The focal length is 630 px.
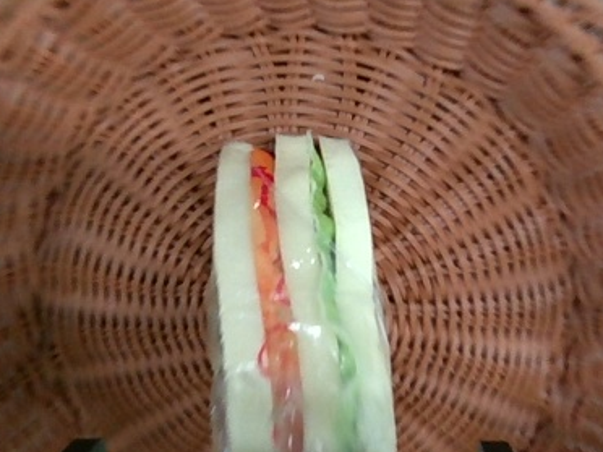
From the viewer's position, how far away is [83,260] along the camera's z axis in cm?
26.3

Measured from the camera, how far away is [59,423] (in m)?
0.271

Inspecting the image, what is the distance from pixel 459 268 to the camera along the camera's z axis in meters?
0.245

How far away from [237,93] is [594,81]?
0.420ft

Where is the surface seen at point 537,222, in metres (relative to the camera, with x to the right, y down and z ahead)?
(0.092, -0.001, 0.240)

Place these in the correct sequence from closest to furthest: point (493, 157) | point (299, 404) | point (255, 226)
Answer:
point (299, 404) < point (255, 226) < point (493, 157)

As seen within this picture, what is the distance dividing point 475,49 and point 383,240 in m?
0.079

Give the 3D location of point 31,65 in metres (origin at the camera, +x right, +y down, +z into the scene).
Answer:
(-0.090, -0.054, 0.219)

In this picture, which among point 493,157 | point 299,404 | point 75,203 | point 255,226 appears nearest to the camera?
point 299,404

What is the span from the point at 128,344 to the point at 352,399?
0.425 feet

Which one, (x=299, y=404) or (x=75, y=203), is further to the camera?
(x=75, y=203)

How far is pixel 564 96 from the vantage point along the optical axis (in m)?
0.205

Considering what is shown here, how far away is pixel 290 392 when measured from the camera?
170 millimetres

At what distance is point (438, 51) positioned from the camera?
0.226 meters

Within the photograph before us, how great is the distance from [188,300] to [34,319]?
0.066 metres

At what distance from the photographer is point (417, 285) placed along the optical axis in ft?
0.818

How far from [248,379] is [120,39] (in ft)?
0.429

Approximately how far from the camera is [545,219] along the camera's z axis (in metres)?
0.239

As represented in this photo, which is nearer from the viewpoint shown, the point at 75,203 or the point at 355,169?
the point at 355,169

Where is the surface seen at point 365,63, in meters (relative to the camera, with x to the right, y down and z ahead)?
(0.024, -0.061, 0.237)

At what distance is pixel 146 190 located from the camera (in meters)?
0.256
